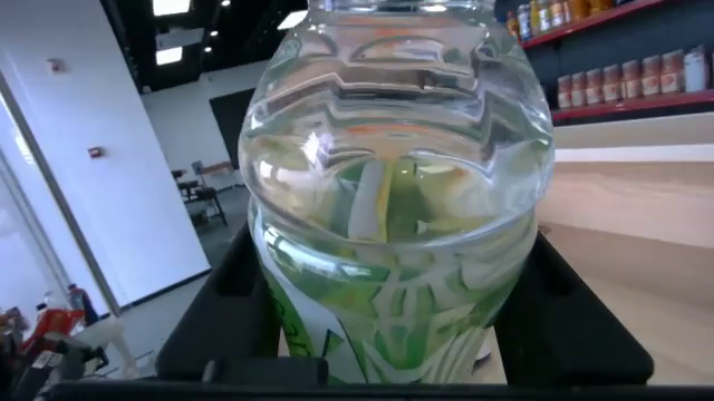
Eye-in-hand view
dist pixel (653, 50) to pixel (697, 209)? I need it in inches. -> about 64.6 in
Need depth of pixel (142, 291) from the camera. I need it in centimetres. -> about 297.9 cm
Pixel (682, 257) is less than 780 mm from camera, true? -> yes
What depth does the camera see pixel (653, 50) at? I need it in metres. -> about 1.631 m
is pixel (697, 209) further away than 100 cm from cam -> no
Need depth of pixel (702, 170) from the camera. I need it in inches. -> about 17.4 in
